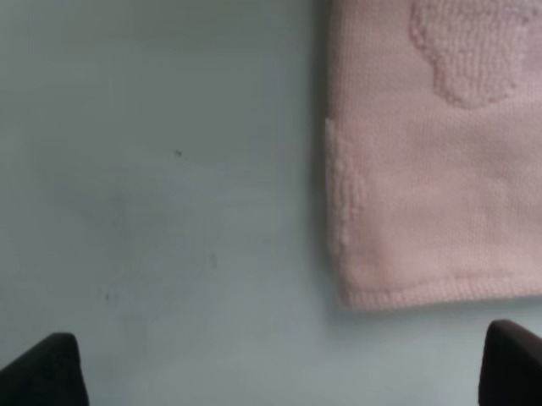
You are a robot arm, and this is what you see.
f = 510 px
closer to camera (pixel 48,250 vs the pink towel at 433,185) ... The pink towel at 433,185.
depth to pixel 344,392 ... 0.16 m.
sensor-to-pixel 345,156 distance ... 0.13 m.
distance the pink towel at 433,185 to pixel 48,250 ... 0.11 m.
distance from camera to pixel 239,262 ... 0.15 m.
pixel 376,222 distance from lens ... 0.14 m.
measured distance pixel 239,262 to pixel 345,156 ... 0.05 m.
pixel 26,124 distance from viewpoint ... 0.14 m.
